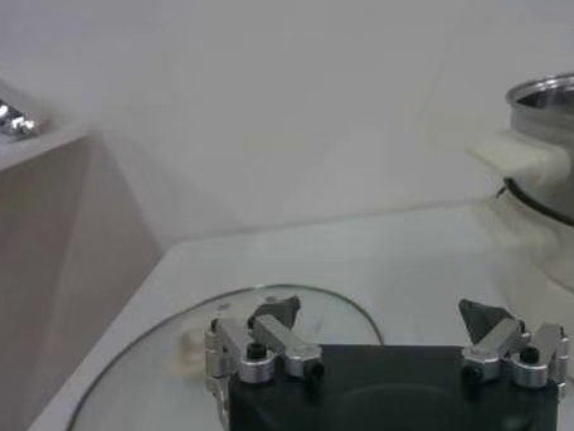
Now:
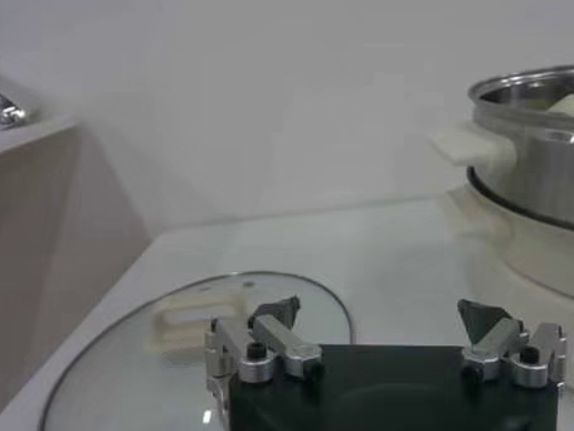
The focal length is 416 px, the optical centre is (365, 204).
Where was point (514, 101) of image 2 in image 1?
[550, 106]
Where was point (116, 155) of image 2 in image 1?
[127, 165]
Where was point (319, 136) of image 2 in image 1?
[336, 142]
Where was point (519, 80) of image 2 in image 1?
[555, 83]
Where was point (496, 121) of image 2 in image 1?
[541, 128]
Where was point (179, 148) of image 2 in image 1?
[192, 156]
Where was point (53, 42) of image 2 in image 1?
[63, 50]
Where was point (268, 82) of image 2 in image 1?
[284, 88]
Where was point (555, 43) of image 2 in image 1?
out of view
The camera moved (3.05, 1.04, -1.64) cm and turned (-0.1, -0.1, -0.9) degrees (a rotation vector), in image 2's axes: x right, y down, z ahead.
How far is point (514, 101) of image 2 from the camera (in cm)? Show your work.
Match in image 1: (550, 106)
Lens distortion: small
Without the rotation = (550, 106) rotated by (0.1, 0.1, 0.9) degrees = (552, 108)
Disparity in x = 552 - 514 = 38 px
Pixels from centre = 552 - 365 = 187 px
Depth = (focal length * move right - pixels from centre * move ahead) / disparity = (416 * 3.05 - 187 * (-1.64)) / 38 = (1268.8 - (-306.68)) / 38 = 1575.48 / 38 = 41.5 cm
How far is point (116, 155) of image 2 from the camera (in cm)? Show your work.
Match in image 1: (127, 165)
Lens distortion: small
Without the rotation = (127, 165) rotated by (0.1, 0.1, 0.9) degrees = (129, 161)
Disparity in x = 129 - 116 = 13 px
Pixels from centre = 129 - 365 = -236 px
Depth = (focal length * move right - pixels from centre * move ahead) / disparity = (416 * 3.05 - (-236) * (-1.64)) / 13 = (1268.8 - 387.04) / 13 = 881.76 / 13 = 67.8 cm
